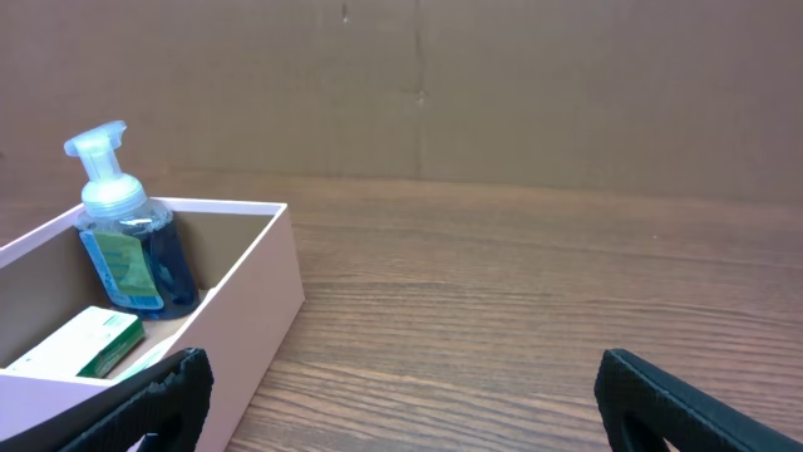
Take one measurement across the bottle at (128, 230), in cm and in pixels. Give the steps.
Real size ≈ 16.8 cm
Endpoints: (82, 135), (171, 317)
Size in the image = √((171 − 82)² + (317 − 135)²) = 203 px
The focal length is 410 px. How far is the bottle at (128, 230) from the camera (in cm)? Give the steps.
Depth = focal length × real size / size in the image = 410 × 16.8 / 203 = 33.9 cm
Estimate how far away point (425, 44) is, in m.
0.54
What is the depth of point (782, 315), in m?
0.36
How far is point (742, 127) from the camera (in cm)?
51.3
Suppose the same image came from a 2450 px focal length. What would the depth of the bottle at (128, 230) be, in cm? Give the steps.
Depth = focal length × real size / size in the image = 2450 × 16.8 / 203 = 202.8 cm
